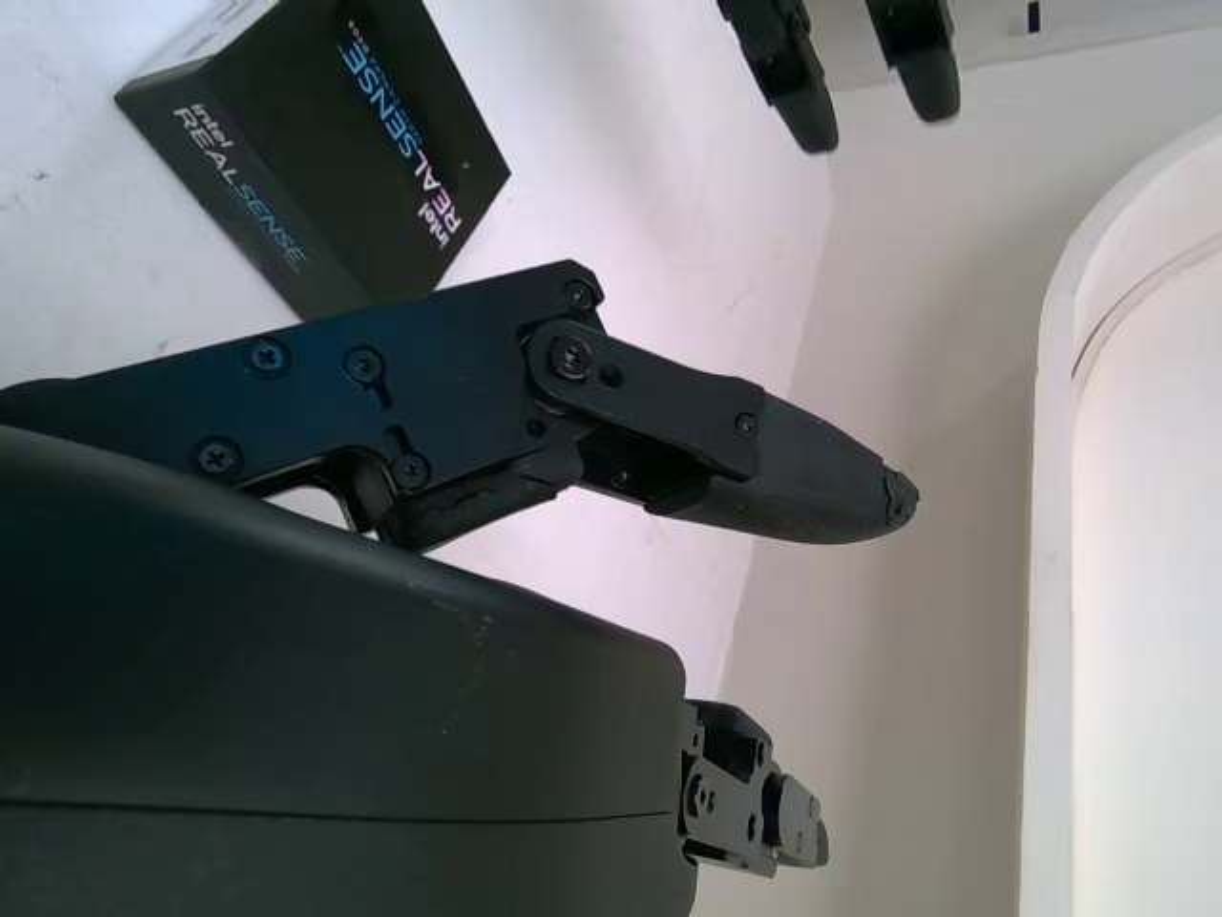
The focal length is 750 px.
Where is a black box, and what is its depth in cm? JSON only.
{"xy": [319, 123], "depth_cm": 22.5}
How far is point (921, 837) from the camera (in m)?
0.58
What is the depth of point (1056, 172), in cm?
85.5
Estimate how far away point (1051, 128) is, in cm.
89.1
